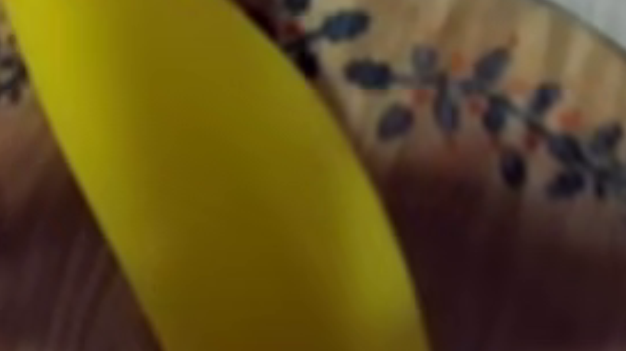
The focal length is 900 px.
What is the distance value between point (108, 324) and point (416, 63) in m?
0.082

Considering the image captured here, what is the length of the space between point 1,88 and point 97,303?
1.89 inches

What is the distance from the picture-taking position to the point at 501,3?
152 mm

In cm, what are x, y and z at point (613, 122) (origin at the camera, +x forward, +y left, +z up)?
(15.5, -5.4, 1.0)

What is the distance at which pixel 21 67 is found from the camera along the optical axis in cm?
16.3

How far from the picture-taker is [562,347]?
0.169m

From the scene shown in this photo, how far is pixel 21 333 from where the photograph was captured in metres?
0.181

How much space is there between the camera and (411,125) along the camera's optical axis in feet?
0.526

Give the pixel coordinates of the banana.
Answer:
[235, 232]

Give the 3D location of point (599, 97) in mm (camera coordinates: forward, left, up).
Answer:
(154, -51, 14)

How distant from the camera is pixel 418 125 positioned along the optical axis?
0.160 metres

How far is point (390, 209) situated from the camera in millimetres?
165

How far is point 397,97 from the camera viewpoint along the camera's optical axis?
0.159 meters
